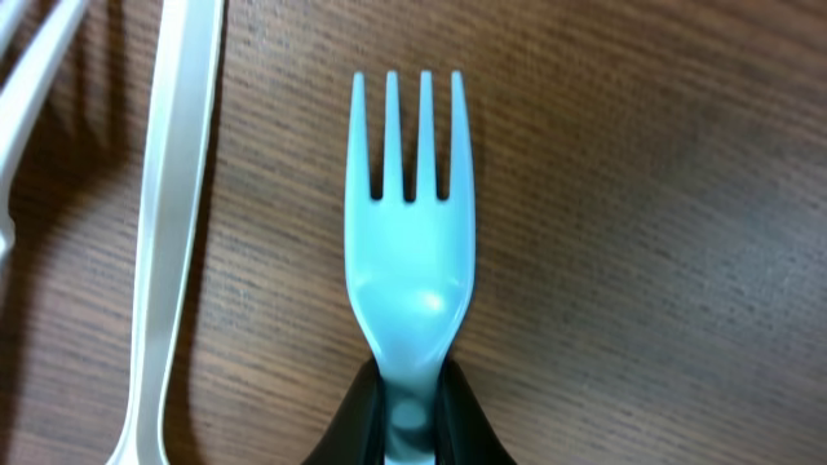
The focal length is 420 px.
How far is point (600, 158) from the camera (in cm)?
8.1
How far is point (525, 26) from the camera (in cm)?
7.3
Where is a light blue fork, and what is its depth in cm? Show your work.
Pixel: (408, 238)
Edges: (345, 267), (473, 267)
Apparent size = 473 − 345 = 128 px
True size ≈ 2.5 cm
Distance = focal length × true size ÷ apparent size = 420 × 2.5 ÷ 128 = 8.2 cm
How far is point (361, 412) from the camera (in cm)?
6.9
